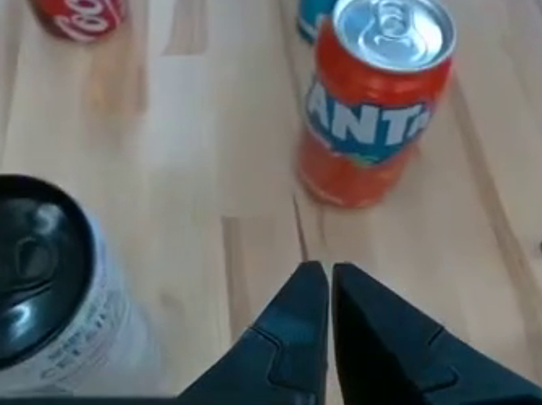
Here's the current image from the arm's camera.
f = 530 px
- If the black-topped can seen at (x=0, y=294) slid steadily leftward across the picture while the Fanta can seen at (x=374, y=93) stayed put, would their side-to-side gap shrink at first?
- No.
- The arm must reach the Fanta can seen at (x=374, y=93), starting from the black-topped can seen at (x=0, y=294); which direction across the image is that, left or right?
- Right.
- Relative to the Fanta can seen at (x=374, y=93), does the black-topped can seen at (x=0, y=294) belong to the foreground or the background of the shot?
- The foreground.
